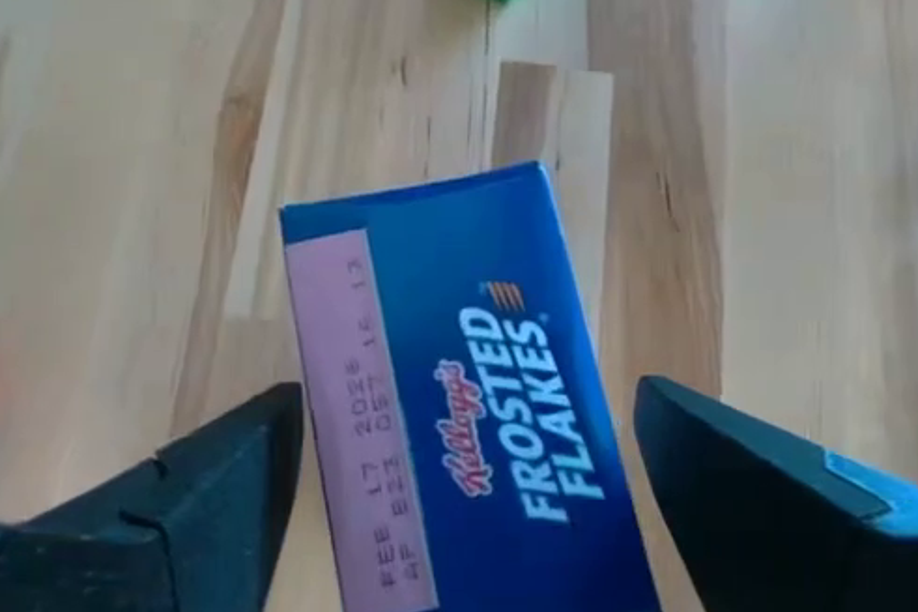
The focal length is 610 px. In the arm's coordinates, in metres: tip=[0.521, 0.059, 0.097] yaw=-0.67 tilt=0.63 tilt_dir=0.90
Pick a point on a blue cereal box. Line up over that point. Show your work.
Blue cereal box: pixel (462, 437)
Going straight down, the gripper lands at: (477, 402)
Offset right in the image: about -0.004 m
Offset up in the image: about -0.007 m
Image right, in the arm's axes = (cos(yaw), sin(yaw)) = (cos(-0.67), sin(-0.67)) = (0.784, -0.621)
Image up, in the arm's axes = (-sin(yaw), cos(yaw)) = (0.621, 0.784)
Move = offset right * image right + offset up * image up = -0.004 * (0.784, -0.621) + (-0.007) * (0.621, 0.784) = (-0.007, -0.003) m
New position = tip + move = (0.521, 0.059) + (-0.007, -0.003) = (0.514, 0.056) m
Length of the move = sqrt((-0.007)^2 + (-0.003)^2) = 0.008 m
Lined up before moving (within 0.02 m)? 0.008 < 0.02, so yes
